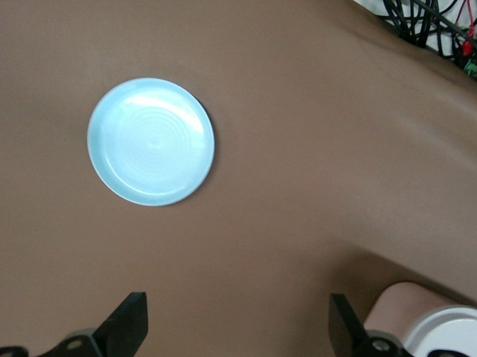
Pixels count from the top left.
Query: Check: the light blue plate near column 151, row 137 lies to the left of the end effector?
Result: Yes.
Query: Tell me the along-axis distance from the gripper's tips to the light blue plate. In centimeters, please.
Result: 31.0
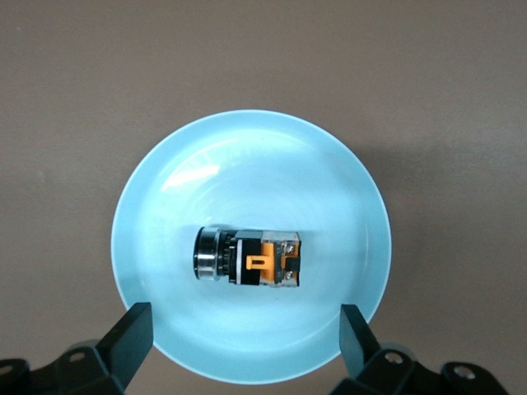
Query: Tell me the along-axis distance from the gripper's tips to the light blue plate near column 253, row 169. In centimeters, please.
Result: 6.1
